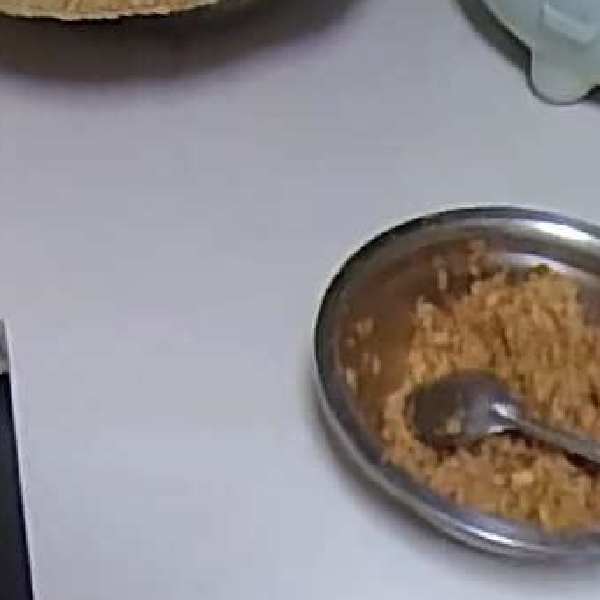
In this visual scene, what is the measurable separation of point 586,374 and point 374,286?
0.095 m

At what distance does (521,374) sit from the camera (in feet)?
1.716

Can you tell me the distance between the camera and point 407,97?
705mm

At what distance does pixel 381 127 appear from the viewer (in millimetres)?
688

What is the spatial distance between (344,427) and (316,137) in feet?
0.863

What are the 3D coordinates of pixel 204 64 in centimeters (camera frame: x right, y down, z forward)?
(-5.8, -14.3, 74.1)

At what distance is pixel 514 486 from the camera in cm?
51.0

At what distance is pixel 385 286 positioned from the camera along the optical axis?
535 millimetres

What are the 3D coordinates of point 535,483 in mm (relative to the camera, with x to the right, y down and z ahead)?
(96, 74, 508)

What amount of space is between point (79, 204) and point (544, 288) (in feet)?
0.801

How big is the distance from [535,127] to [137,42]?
0.806 feet

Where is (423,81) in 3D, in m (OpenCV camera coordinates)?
(0.072, -0.128, 0.719)

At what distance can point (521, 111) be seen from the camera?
0.713m

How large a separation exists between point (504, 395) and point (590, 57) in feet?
0.773

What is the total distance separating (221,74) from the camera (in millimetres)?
724

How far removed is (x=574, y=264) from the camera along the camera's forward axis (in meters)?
0.553

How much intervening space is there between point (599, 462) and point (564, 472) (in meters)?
0.023

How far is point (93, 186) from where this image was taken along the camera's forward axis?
644mm
